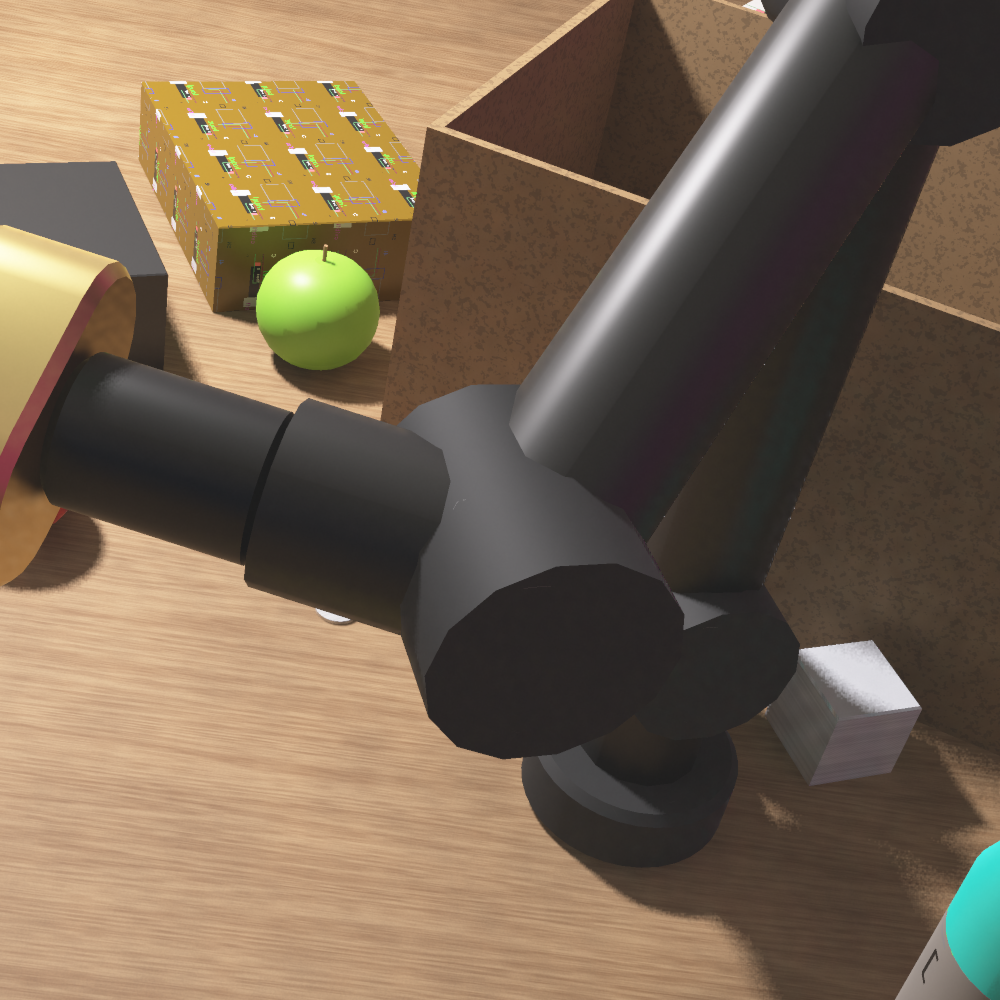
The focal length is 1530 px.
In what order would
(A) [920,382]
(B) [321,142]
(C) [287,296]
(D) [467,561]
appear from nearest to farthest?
(D) [467,561] → (A) [920,382] → (C) [287,296] → (B) [321,142]

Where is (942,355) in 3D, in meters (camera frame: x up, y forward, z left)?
(0.064, 0.674, -0.195)

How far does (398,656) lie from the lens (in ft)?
2.47

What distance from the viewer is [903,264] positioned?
969mm

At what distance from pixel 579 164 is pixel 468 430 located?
0.59m

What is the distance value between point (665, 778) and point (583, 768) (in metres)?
0.04

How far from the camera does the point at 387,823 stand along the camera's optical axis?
2.196ft

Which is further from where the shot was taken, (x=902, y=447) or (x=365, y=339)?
(x=365, y=339)

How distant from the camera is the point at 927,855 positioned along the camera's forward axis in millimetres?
711

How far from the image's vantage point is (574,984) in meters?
0.62

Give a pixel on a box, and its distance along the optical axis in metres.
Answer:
(276, 180), 0.988 metres

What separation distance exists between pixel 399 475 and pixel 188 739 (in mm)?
322

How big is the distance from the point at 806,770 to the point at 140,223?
488mm

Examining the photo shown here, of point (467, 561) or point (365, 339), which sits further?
point (365, 339)

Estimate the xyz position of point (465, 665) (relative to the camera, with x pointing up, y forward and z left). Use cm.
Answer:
(-4.3, 39.2, 0.9)

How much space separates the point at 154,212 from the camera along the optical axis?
3.446 ft

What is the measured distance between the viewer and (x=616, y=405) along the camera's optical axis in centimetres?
41.4

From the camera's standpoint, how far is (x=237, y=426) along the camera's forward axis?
0.41 metres
